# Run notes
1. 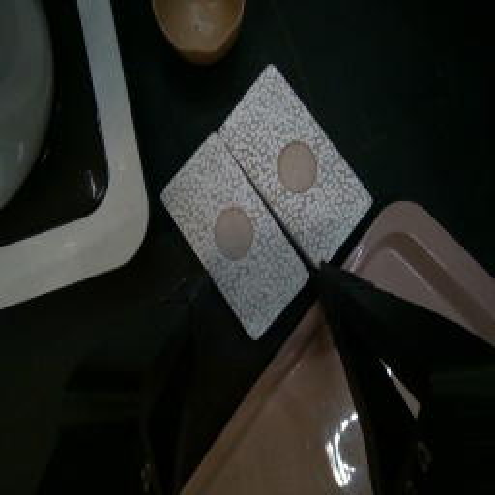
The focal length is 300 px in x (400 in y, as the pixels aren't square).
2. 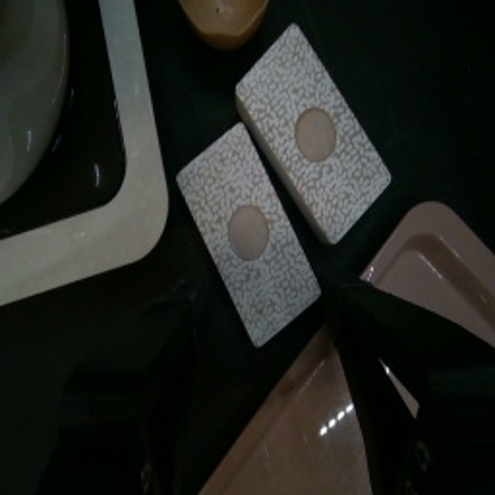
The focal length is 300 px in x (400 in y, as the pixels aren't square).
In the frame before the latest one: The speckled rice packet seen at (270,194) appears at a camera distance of 0.169m.
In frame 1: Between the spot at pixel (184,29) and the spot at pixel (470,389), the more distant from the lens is the spot at pixel (184,29).
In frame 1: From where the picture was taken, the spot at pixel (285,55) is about 0.187m away.
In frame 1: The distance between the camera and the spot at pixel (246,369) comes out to 0.177m.
